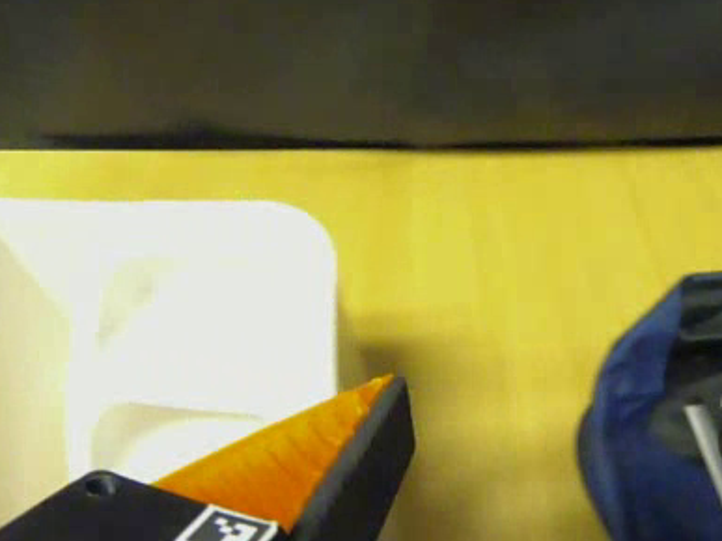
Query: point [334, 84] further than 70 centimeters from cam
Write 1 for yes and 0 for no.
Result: 0
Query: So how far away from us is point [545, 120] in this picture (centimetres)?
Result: About 43.4 centimeters.
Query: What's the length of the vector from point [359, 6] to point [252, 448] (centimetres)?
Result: About 32.9 centimeters.
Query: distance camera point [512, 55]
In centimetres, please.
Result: About 37.9 centimeters.
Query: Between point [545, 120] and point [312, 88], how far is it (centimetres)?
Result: About 18.4 centimeters.
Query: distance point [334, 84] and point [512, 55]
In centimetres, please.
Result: About 13.4 centimeters.
